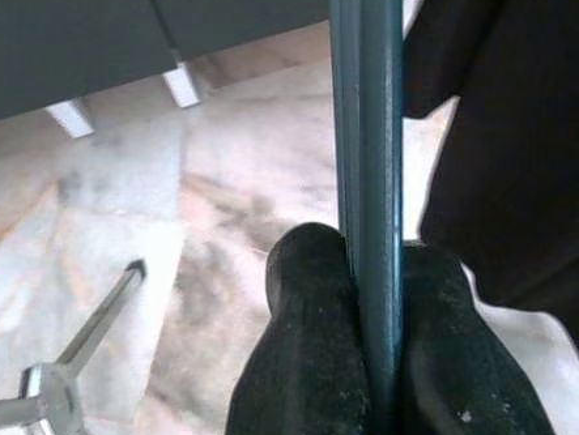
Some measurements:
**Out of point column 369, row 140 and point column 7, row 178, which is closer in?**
point column 369, row 140

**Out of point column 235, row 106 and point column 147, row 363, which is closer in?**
point column 147, row 363

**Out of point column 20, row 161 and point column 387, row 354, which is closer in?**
point column 387, row 354

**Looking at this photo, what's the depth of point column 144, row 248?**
~871 millimeters

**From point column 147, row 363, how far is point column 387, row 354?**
~797 millimeters

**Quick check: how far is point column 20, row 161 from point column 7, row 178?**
~36 millimeters

